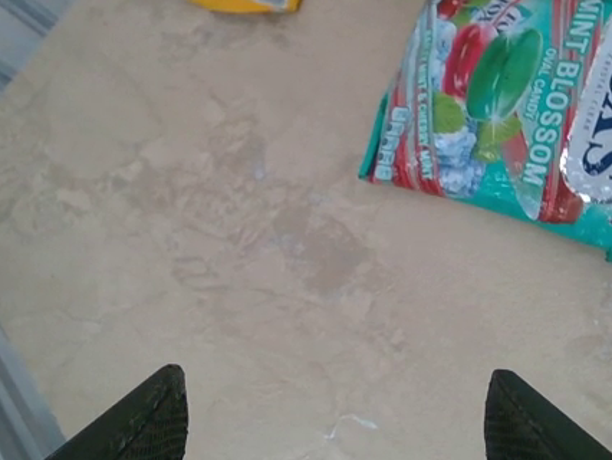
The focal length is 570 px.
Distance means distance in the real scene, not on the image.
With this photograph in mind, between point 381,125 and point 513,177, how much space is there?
85 millimetres

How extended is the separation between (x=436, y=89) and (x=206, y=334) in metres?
0.198

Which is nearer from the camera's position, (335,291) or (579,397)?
(579,397)

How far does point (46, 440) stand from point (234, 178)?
213mm

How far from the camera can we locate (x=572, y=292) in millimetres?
260

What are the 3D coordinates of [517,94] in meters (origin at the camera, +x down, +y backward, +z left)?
(-0.066, -0.269, -0.104)

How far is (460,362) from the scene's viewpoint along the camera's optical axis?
0.274 metres

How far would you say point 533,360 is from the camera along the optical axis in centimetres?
25.8

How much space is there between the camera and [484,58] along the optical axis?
0.283m

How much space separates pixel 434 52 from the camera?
11.94 inches

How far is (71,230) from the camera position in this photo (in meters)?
0.444

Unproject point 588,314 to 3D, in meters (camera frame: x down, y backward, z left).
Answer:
(0.038, -0.254, -0.129)

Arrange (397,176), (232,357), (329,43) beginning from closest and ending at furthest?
(397,176) → (232,357) → (329,43)

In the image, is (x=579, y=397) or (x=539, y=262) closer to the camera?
(x=579, y=397)

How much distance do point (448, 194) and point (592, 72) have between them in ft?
0.293

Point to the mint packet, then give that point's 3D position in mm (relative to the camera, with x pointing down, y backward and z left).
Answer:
(530,109), at (-58, -265, -108)

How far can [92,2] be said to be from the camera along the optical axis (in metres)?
0.546

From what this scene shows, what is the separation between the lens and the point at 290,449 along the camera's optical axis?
11.84 inches
